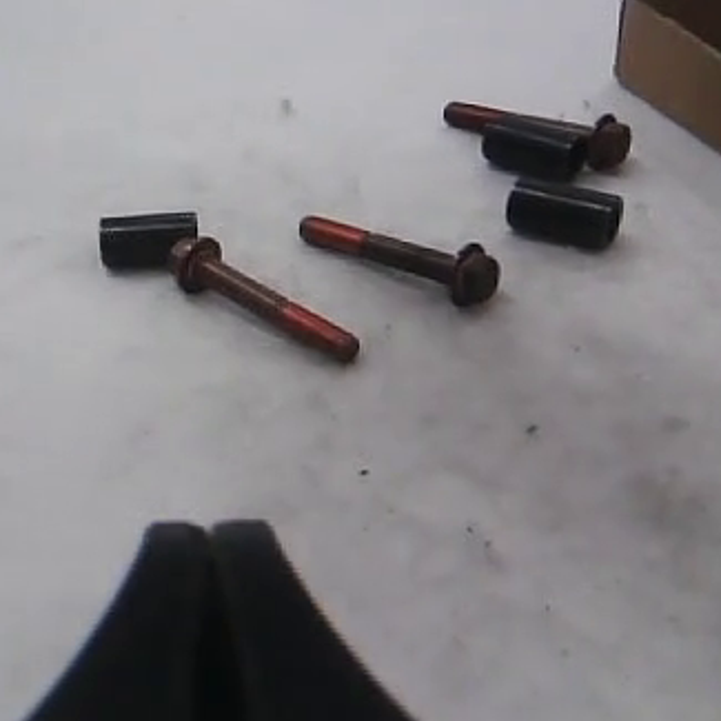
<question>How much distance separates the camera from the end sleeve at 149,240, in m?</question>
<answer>About 0.379 metres.</answer>
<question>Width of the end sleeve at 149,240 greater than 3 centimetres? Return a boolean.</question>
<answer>False</answer>
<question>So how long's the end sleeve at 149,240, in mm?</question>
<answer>About 34 millimetres.</answer>
